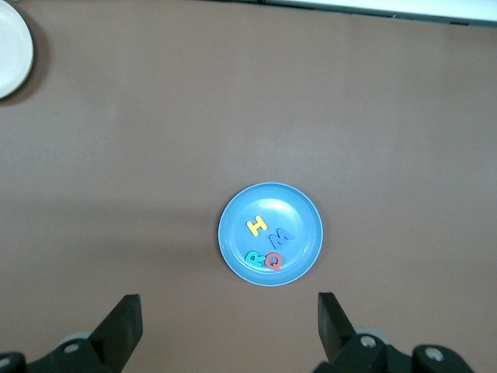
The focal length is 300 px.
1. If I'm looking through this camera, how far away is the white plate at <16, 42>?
I'd estimate 57.3 centimetres.
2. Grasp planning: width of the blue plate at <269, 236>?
Something like 19.7 centimetres.
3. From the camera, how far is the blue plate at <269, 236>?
Roughly 58.1 centimetres.
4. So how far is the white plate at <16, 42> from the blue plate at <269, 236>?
Estimated: 61.3 centimetres.
